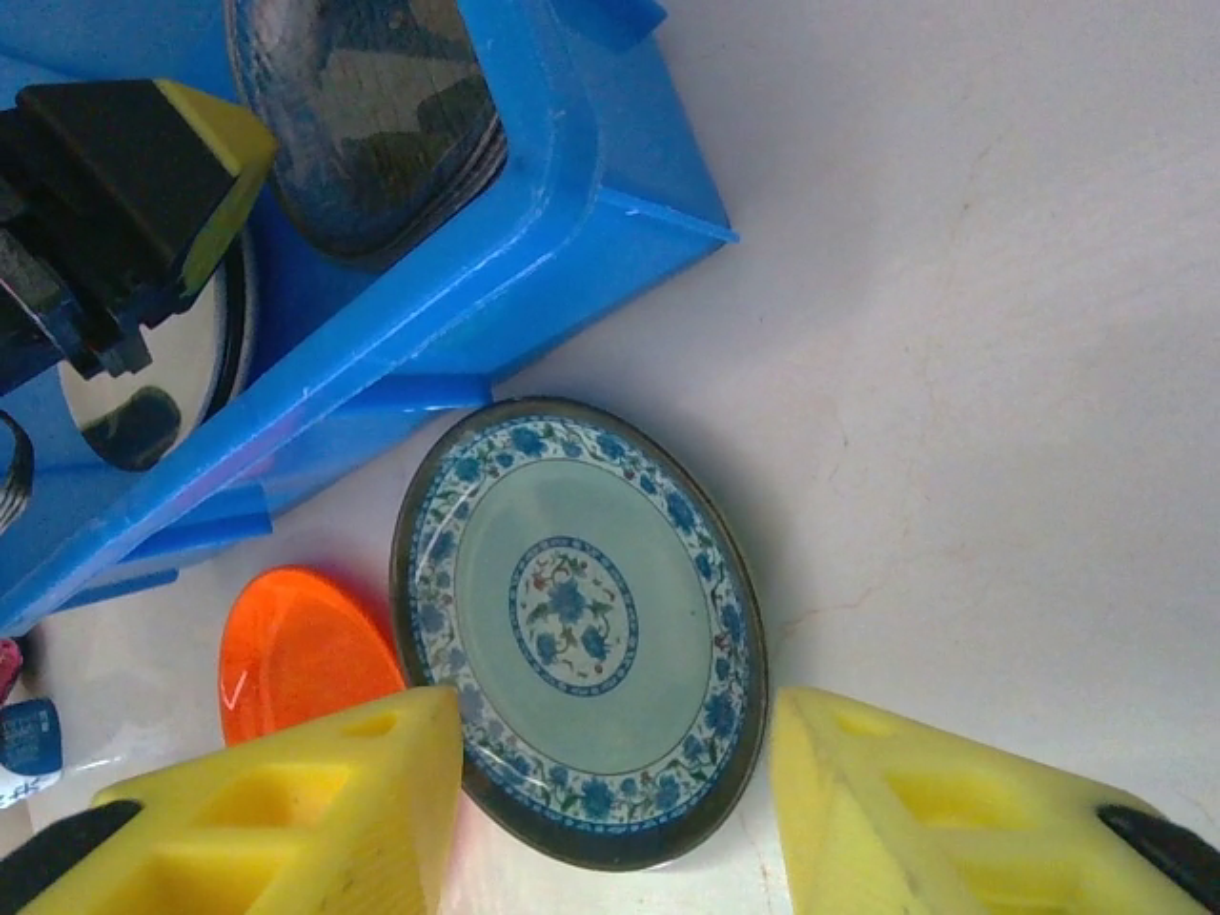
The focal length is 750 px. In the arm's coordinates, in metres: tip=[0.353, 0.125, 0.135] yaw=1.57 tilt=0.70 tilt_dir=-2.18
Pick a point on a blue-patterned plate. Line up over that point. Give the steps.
Blue-patterned plate: pixel (576, 631)
Spot straight below the gripper: (882, 556)
Error right in the image ≈ -0.096 m
Error up in the image ≈ -0.037 m
Image right, in the arm's axes = (cos(yaw), sin(yaw)) = (cos(1.57), sin(1.57)) = (0.001, 1.000)
Image up, in the arm's axes = (-sin(yaw), cos(yaw)) = (-1.000, 0.001)
Move = error right * image right + error up * image up = -0.096 * (0.001, 1.000) + (-0.037) * (-1.000, 0.001) = (0.037, -0.096) m
Goal = tip + move = (0.353, 0.125) + (0.037, -0.096) = (0.390, 0.029) m
Distance to move = sqrt(0.037^2 + (-0.096)^2) = 0.103 m
Lined up to begin with (within 0.02 m)? 0.103 >= 0.02, so no
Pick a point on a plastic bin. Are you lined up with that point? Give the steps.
Plastic bin: pixel (630, 191)
Spot straight below the gripper: (882, 556)
Error right in the image ≈ -0.034 m
Error up in the image ≈ 0.082 m
Image right, in the arm's axes = (cos(yaw), sin(yaw)) = (cos(1.57), sin(1.57)) = (0.001, 1.000)
Image up, in the arm's axes = (-sin(yaw), cos(yaw)) = (-1.000, 0.001)
Move = error right * image right + error up * image up = -0.034 * (0.001, 1.000) + 0.082 * (-1.000, 0.001) = (-0.082, -0.034) m
Goal = tip + move = (0.353, 0.125) + (-0.082, -0.034) = (0.271, 0.091) m
Distance to move = sqrt((-0.082)^2 + (-0.034)^2) = 0.089 m
Lined up (within 0.02 m)? 0.089 >= 0.02, so no
